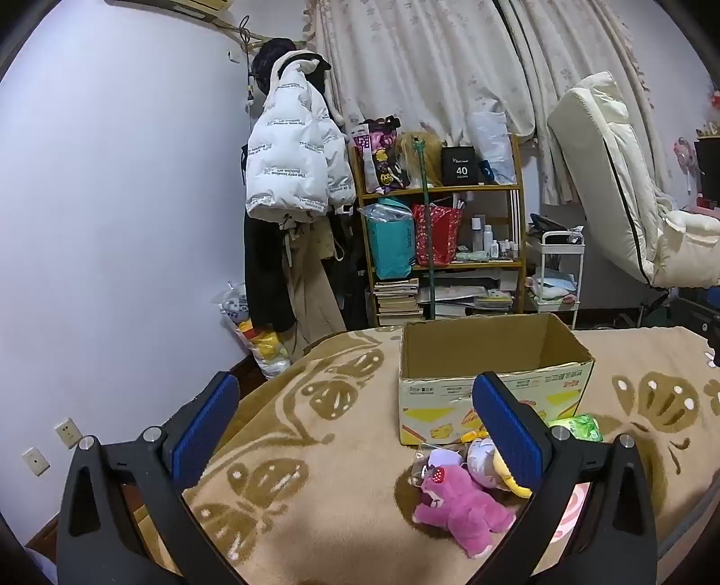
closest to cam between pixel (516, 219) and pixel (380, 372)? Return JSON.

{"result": "pixel (380, 372)"}

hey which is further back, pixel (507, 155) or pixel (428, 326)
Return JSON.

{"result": "pixel (507, 155)"}

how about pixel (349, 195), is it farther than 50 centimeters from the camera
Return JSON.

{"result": true}

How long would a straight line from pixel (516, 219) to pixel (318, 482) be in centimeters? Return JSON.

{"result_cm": 132.6}

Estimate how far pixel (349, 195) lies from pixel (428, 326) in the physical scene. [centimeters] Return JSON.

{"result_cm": 80.0}

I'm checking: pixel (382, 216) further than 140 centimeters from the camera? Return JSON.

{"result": false}

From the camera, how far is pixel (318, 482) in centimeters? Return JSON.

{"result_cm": 28.4}

